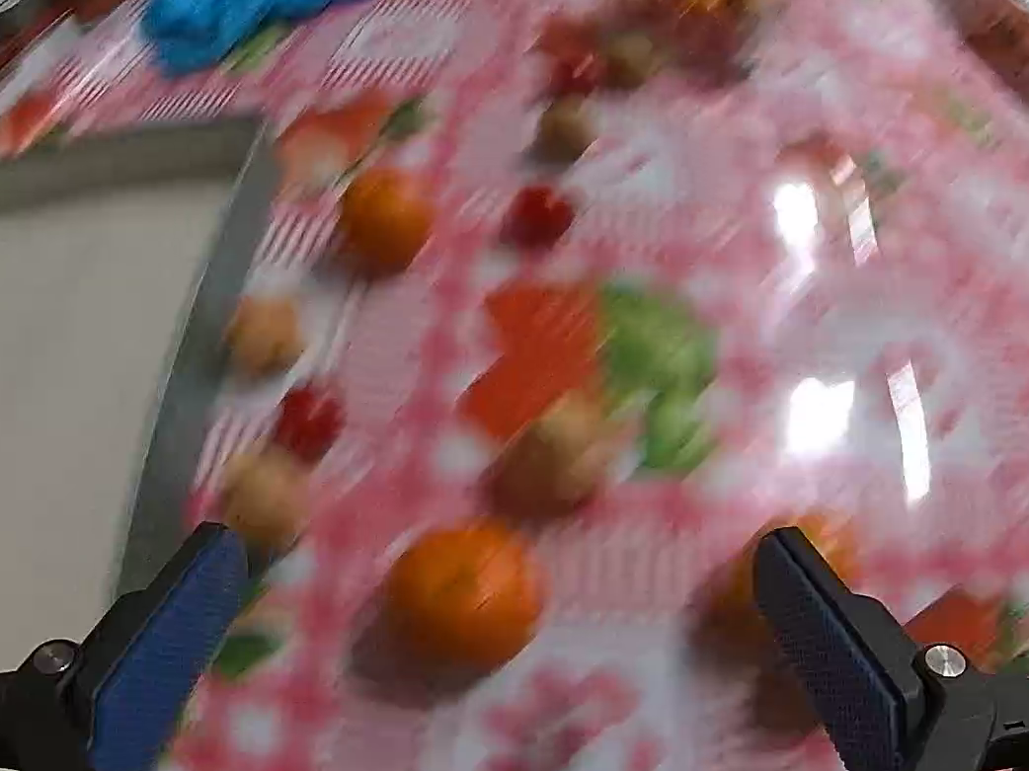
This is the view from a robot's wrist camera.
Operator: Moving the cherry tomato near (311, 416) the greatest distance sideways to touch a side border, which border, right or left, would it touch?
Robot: right
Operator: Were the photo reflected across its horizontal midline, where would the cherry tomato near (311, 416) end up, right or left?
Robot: left
